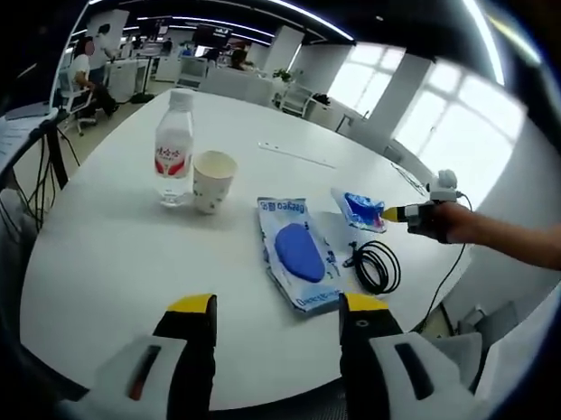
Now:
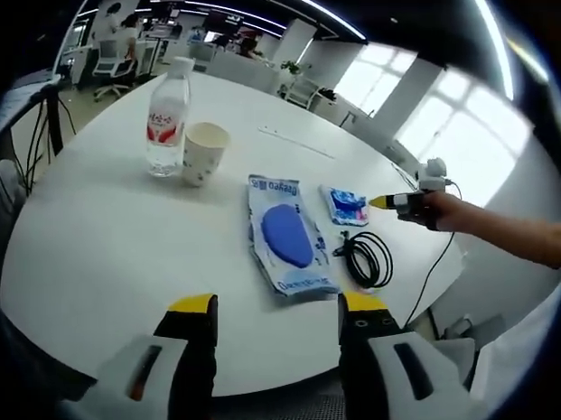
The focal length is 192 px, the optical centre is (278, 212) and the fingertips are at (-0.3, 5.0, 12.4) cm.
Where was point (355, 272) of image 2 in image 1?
[365, 280]
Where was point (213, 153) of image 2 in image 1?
[223, 182]
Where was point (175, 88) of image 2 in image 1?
[179, 120]
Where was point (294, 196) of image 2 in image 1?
[302, 214]
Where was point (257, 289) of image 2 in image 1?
[277, 308]
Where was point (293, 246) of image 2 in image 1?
[305, 262]
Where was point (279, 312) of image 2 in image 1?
[297, 326]
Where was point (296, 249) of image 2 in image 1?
[309, 265]
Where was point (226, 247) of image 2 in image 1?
[244, 270]
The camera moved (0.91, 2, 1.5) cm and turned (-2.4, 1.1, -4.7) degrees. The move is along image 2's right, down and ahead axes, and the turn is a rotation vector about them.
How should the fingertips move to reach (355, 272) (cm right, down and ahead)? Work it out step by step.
Same point in image 1: (365, 280)
Lens distortion: too large to triangulate
Depth by eye ≈ 29.5 cm
Right of the camera ≈ 13.0 cm
Down from the camera ≈ 10.1 cm
From the fingertips = (right, down, depth) − fingertips = (13.0, 10.1, 29.5) − (-0.3, 5.0, 12.4) = (13.3, 5.1, 17.1) cm
Between the fingers? no
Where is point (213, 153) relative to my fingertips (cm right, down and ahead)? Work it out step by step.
Same point in image 1: (223, 182)
Lens distortion: too large to triangulate
Depth by eye ≈ 22.9 cm
Right of the camera ≈ -8.4 cm
Down from the camera ≈ -7.7 cm
From the fingertips = (right, down, depth) − fingertips = (-8.4, -7.7, 22.9) − (-0.3, 5.0, 12.4) = (-8.1, -12.7, 10.5) cm
Between the fingers? no
